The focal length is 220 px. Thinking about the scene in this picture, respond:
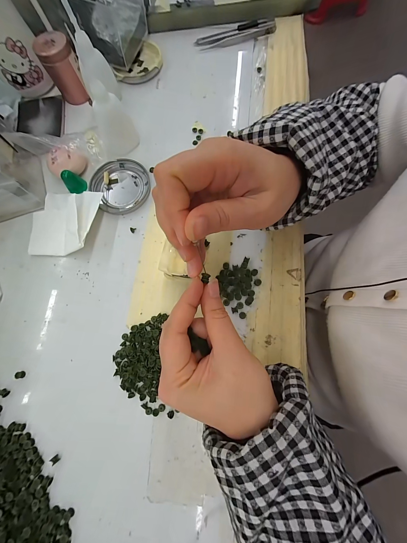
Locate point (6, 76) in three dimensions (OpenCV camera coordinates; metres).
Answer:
(-0.278, -0.275, 0.308)

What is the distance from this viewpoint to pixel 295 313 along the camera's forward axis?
0.24 meters

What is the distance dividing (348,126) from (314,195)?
0.432 feet

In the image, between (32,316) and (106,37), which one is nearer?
(32,316)

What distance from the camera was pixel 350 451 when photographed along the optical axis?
0.35 m

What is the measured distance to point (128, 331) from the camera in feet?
0.81

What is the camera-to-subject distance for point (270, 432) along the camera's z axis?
0.13 m

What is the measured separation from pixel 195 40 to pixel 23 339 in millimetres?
505

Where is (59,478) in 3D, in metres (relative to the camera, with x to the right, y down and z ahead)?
(-0.142, 0.205, 0.216)

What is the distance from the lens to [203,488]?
207mm

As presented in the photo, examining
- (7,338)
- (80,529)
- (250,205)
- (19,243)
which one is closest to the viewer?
(250,205)

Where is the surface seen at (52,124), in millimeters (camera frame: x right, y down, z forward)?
(-223, -217, 321)

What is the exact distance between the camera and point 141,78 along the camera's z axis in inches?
13.16

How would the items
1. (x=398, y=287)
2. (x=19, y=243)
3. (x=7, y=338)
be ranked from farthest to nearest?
(x=19, y=243), (x=7, y=338), (x=398, y=287)

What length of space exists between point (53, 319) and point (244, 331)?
22.3 centimetres

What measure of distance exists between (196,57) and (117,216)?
0.30 meters

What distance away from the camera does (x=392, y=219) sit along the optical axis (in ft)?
0.66

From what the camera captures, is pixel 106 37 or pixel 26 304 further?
pixel 106 37

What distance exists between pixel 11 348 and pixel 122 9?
1.593 feet

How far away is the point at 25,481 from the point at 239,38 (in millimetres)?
633

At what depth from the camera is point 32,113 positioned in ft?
1.08

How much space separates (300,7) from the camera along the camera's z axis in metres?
0.35

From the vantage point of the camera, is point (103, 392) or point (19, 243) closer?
point (103, 392)
